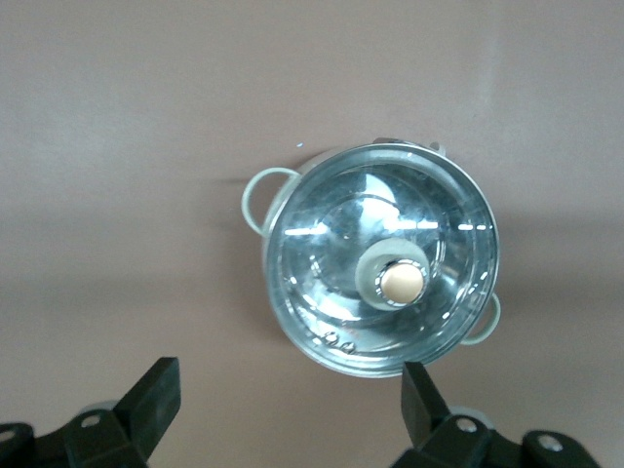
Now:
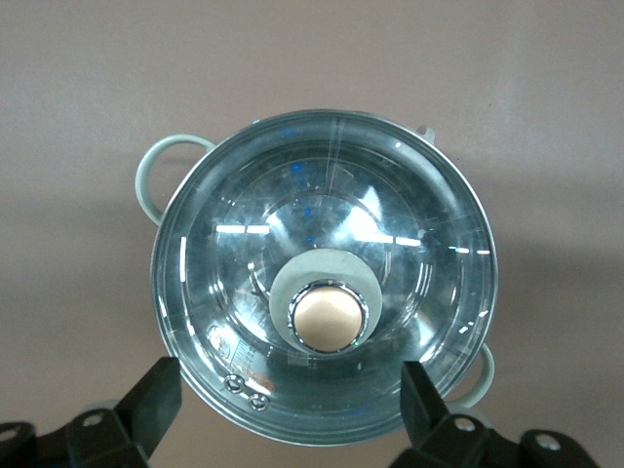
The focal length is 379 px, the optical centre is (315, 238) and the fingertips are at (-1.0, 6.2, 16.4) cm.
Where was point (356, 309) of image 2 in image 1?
[419, 275]
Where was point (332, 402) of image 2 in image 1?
[402, 338]
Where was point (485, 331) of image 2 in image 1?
[493, 282]
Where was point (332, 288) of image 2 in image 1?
[402, 263]
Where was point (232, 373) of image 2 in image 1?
[327, 331]
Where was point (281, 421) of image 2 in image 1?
[366, 359]
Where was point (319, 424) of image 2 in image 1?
[391, 359]
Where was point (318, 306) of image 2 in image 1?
[396, 276]
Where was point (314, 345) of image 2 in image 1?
[396, 301]
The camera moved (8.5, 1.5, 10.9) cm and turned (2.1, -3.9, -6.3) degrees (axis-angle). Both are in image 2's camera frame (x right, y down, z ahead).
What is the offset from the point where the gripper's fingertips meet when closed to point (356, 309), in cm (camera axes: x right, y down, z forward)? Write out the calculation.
Same point in image 1: (419, 275)
Lens distortion: small
Corrected for the turn = (419, 275) rotated by (-2.1, 3.9, 6.3) degrees = (442, 303)
Shift in x = 442 - 356 = 86 px
Pixels from centre = 442 - 315 = 127 px
Depth = (focal length * move right - pixels from centre * move ahead) / shift = (379 * 8.5 - 127 * 10.9) / 86 = (3221.5 - 1384.3) / 86 = 1837.2 / 86 = 21.4 cm
Right of the camera = (x - centre x) * depth / focal length = (356 - 315) * 21.4 / 379 = 2.3 cm
Down from the camera = (y - centre y) * depth / focal length = (309 - 238) * 21.4 / 379 = 4.0 cm
Offset = (right, down, depth) - fingertips = (2.3, 4.0, 21.4) - (-1.0, 6.2, 16.4) = (3.3, -2.2, 5.0) cm
If I closed now, would that point be between the fingertips? no
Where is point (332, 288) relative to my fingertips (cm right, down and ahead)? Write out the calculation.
Same point in image 1: (402, 263)
Lens distortion: small
Corrected for the turn = (402, 263) rotated by (-2.1, 3.9, 6.3) degrees = (426, 289)
Shift in x = 426 - 332 = 94 px
Pixels from centre = 426 - 315 = 111 px
Depth = (focal length * move right - pixels from centre * move ahead) / shift = (379 * 8.5 - 111 * 10.9) / 94 = (3221.5 - 1209.9) / 94 = 2011.6 / 94 = 21.4 cm
Right of the camera = (x - centre x) * depth / focal length = (332 - 315) * 21.4 / 379 = 1.0 cm
Down from the camera = (y - centre y) * depth / focal length = (288 - 238) * 21.4 / 379 = 2.8 cm
Offset = (right, down, depth) - fingertips = (1.0, 2.8, 21.4) - (-1.0, 6.2, 16.4) = (2.0, -3.4, 5.0) cm
If I closed now, would that point be between the fingertips? no
